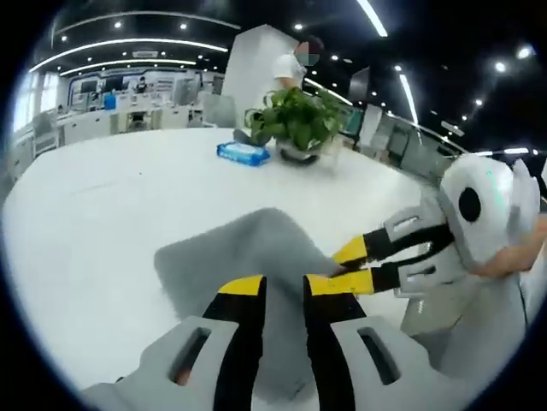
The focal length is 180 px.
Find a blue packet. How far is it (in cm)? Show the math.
Location: (248, 154)
Opposite edges: (217, 148), (268, 159)
Size in pixels = √((268 − 217)² + (159 − 148)²) = 52 px
Real size ≈ 18.0 cm
Depth = focal length × real size / size in pixels = 180 × 18.0 / 52 = 62.3 cm
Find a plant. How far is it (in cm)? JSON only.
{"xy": [301, 119], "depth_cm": 58.1}
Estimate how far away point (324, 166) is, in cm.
79.0
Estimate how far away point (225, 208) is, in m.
0.338
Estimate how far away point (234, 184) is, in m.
0.434
